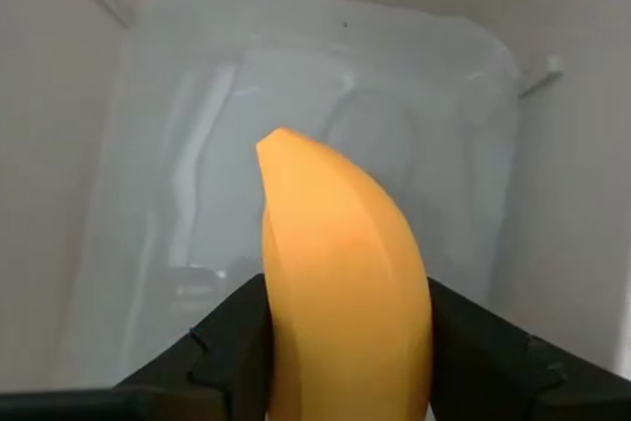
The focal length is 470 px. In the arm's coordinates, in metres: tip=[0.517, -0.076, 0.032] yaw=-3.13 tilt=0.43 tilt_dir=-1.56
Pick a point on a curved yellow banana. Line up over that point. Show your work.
Curved yellow banana: pixel (339, 268)
Going straight down, the gripper lands at: (351, 302)
Gap right in the picture ~ -0.004 m
Gap up in the picture ~ 0.008 m
Picture right, in the arm's axes = (cos(yaw), sin(yaw)) = (cos(-3.13), sin(-3.13)) = (-1.000, -0.012)
Picture up, in the arm's axes = (-sin(yaw), cos(yaw)) = (0.012, -1.000)
Move = gap right * picture right + gap up * picture up = -0.004 * (-1.000, -0.012) + 0.008 * (0.012, -1.000) = (0.004, -0.008) m
Target = tip + move = (0.517, -0.076) + (0.004, -0.008) = (0.521, -0.084) m
Distance to move = sqrt(0.004**2 + (-0.008)**2) = 0.009 m
Lined up before moving (within 0.02 m)? 0.009 < 0.02, so yes
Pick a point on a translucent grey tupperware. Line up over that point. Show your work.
Translucent grey tupperware: pixel (169, 173)
Going straight down, the gripper lands at: (351, 302)
Gap right in the picture ~ -0.051 m
Gap up in the picture ~ 0.036 m
Picture right, in the arm's axes = (cos(yaw), sin(yaw)) = (cos(-3.13), sin(-3.13)) = (-1.000, -0.012)
Picture up, in the arm's axes = (-sin(yaw), cos(yaw)) = (0.012, -1.000)
Move = gap right * picture right + gap up * picture up = -0.051 * (-1.000, -0.012) + 0.036 * (0.012, -1.000) = (0.051, -0.035) m
Target = tip + move = (0.517, -0.076) + (0.051, -0.035) = (0.568, -0.111) m
Distance to move = sqrt(0.051**2 + (-0.035)**2) = 0.062 m
Lined up before moving (within 0.02 m)? 0.062 >= 0.02, so no
